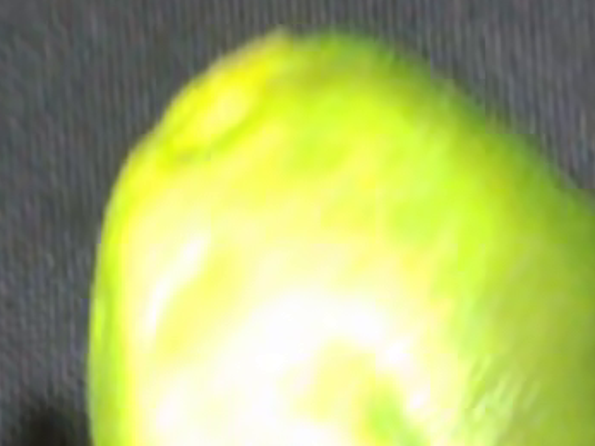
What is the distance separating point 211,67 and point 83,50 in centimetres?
1.9

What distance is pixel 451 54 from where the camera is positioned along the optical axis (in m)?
0.150

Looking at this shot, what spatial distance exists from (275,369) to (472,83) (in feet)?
0.213

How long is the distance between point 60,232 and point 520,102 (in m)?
0.069

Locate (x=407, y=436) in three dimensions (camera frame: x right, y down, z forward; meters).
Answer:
(0.010, 0.020, 0.097)

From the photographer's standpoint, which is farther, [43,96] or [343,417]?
[43,96]

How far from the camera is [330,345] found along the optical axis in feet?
0.330

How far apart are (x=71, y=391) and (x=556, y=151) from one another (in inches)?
3.04

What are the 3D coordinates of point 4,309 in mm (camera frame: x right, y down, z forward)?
(-42, 13, 150)

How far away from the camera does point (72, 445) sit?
0.489ft

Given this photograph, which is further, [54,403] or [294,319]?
[54,403]

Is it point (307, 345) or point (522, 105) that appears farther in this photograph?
point (522, 105)

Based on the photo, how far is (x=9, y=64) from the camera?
152mm

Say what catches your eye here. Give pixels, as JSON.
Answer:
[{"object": "lime", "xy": [388, 371]}]

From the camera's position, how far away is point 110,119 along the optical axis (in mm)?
151

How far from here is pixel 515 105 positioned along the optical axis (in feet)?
0.488

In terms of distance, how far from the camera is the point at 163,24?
0.151m

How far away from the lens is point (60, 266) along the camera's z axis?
0.493 ft
